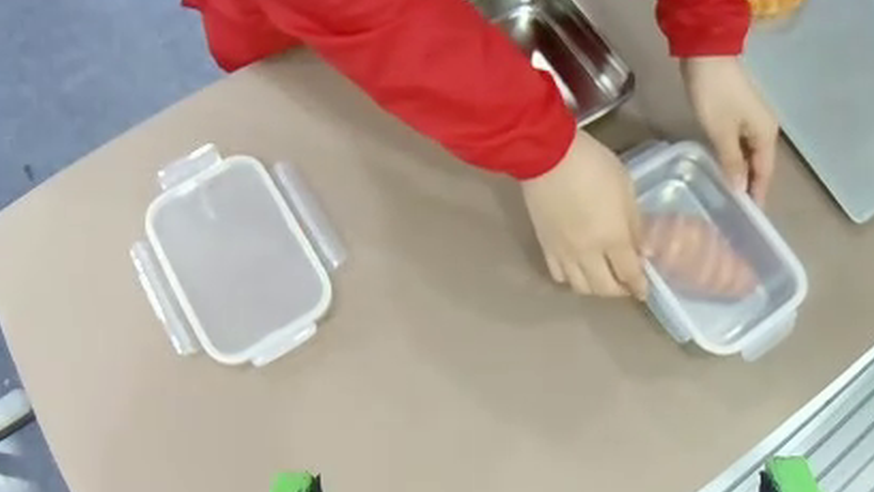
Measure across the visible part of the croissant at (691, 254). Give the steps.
Real span ≈ 10.7 cm
Endpoints: (657, 217), (730, 297)
Span in pixels = √((730 − 657)² + (297 − 217)²) = 108 px
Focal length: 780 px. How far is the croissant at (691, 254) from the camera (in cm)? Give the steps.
Distance from the camera = focal length × real span ÷ span in pixels = 780 × 10.7 ÷ 108 = 77.3 cm
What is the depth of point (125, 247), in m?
0.669
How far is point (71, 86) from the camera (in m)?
1.621
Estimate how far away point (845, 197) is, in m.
0.799
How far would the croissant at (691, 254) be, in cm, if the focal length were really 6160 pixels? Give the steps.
Distance from the camera = focal length × real span ÷ span in pixels = 6160 × 10.7 ÷ 108 = 610.3 cm
